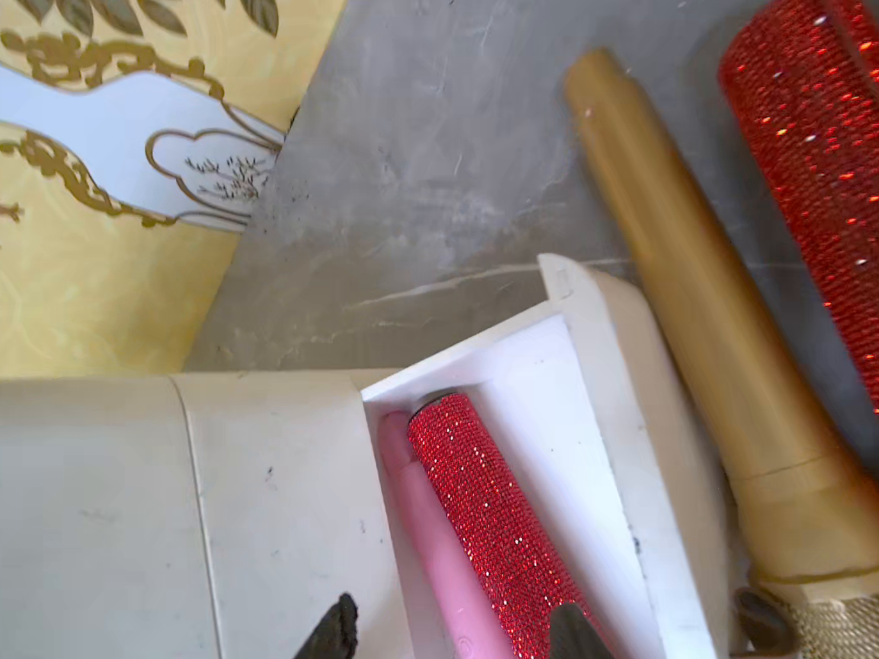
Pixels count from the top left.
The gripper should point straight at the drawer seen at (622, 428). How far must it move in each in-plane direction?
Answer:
5.7 cm to the right and 1.4 cm up should do it.
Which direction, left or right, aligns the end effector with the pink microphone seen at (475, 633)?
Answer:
Easy: right.
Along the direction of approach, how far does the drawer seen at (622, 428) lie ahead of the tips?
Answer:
Roughly 5.5 cm ahead of the tips.
